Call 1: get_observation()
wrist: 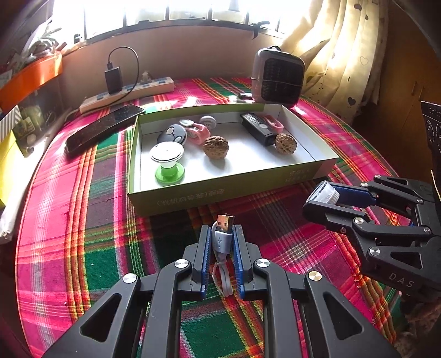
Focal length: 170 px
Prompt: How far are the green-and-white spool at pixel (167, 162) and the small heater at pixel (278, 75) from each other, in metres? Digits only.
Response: 0.294

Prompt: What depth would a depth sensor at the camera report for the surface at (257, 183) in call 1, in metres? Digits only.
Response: 0.160

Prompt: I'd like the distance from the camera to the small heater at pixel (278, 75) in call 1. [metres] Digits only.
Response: 0.278

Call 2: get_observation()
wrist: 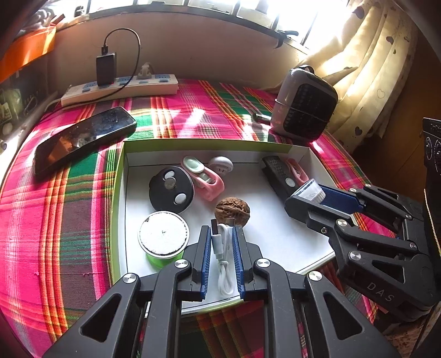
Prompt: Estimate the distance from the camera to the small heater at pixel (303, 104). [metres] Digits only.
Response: 0.237

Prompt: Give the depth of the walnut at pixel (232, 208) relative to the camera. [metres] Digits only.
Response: 0.139

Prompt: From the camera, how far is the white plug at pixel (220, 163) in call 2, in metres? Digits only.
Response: 0.169

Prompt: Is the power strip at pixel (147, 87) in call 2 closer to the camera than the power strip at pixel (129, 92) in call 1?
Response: yes

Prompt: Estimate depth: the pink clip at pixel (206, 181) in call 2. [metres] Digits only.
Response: 0.156

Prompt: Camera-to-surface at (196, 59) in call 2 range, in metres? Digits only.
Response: 0.374

